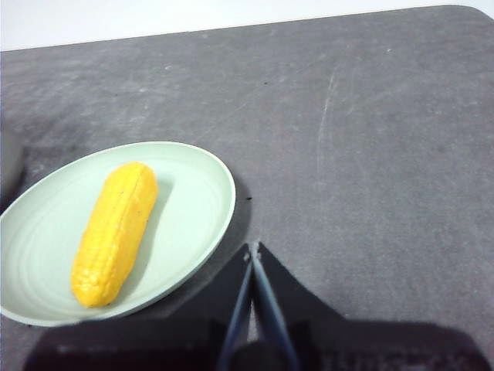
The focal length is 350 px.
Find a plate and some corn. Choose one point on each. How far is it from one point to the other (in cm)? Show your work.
Plate: at (43, 224), depth ~ 31.0 cm
Corn: at (105, 258), depth ~ 23.3 cm
Gap in the image plane ~ 8.8 cm
Depth gap = 31.0 - 23.3 = 7.7 cm
Distance = sqrt(gap in the image plane**2 + depth gap**2) = sqrt(8.8**2 + 7.7**2) = 11.7 cm
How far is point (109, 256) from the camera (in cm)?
23.4
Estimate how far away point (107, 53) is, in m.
0.688
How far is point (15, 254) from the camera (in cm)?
28.1
